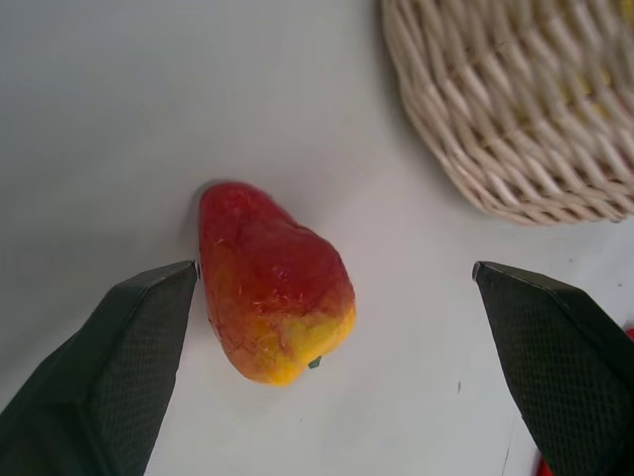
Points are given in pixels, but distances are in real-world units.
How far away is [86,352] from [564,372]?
0.255 ft

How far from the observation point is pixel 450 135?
0.561 feet

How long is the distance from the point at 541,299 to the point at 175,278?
0.073 meters

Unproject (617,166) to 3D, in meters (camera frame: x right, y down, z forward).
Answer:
(0.117, -0.028, 0.155)

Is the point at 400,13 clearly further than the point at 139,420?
Yes

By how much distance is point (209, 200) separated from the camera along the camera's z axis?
13.1cm

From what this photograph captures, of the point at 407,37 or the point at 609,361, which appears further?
the point at 407,37

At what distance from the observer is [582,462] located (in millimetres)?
64

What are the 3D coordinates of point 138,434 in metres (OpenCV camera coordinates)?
(-0.030, 0.033, 0.067)

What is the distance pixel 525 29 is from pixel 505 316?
10.7 centimetres

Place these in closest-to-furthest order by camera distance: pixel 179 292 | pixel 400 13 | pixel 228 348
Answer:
pixel 179 292 < pixel 228 348 < pixel 400 13

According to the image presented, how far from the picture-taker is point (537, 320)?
75 mm

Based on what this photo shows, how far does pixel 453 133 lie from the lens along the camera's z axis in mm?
171

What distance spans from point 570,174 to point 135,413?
0.176m

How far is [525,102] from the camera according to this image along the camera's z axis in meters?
0.149

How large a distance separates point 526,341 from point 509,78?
0.109 metres

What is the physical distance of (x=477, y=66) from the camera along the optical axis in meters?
0.151

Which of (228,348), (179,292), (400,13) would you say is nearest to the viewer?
(179,292)

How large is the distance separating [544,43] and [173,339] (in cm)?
15.1

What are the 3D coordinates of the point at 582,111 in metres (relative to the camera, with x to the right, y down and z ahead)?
(0.097, -0.046, 0.145)

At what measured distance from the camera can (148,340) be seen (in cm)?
7.1

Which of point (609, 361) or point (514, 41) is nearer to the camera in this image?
point (609, 361)

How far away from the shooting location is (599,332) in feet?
0.209
